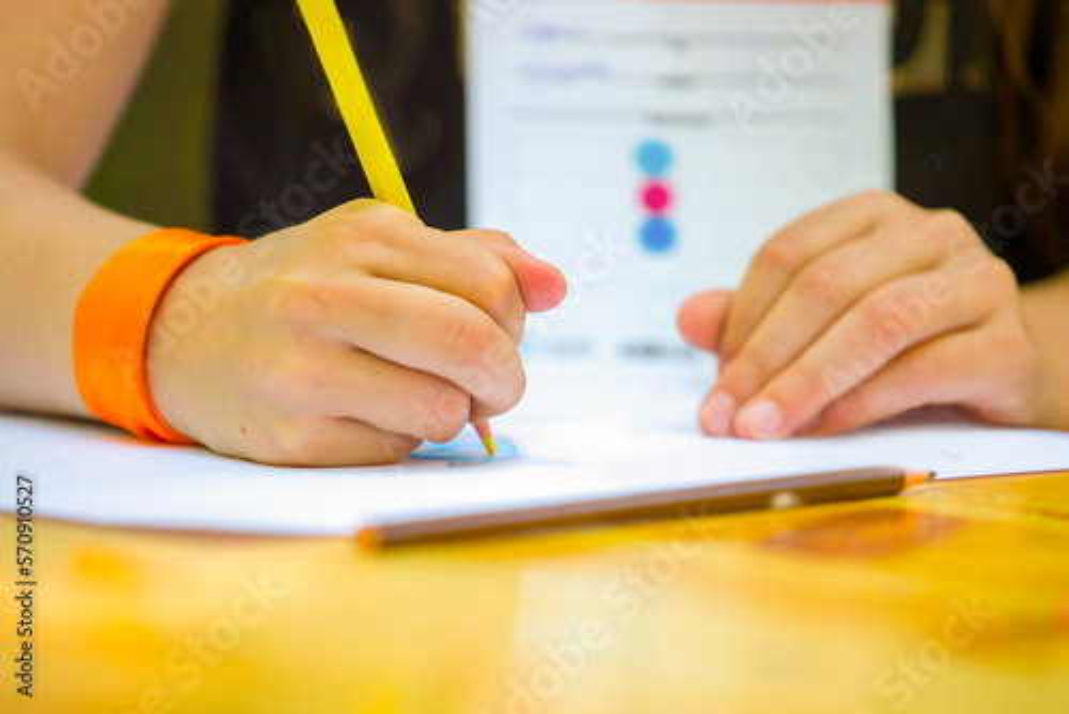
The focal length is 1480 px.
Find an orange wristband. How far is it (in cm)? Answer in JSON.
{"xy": [129, 326], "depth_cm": 39.4}
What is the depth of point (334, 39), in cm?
37.4
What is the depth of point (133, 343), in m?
0.393
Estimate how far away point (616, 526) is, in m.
0.321
